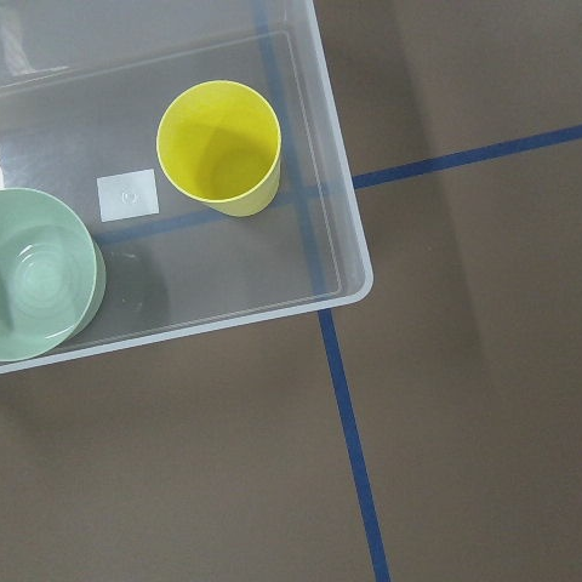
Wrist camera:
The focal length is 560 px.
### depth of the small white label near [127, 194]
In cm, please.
The small white label near [127, 194] sits about 43 cm away.

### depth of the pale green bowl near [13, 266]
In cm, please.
The pale green bowl near [13, 266] sits about 42 cm away.

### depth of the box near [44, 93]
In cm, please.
The box near [44, 93] sits about 44 cm away.

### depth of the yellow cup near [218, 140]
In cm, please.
The yellow cup near [218, 140] sits about 41 cm away.

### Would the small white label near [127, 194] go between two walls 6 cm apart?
Yes

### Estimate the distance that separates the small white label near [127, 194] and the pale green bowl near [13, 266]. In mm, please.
Roughly 101 mm in a straight line.

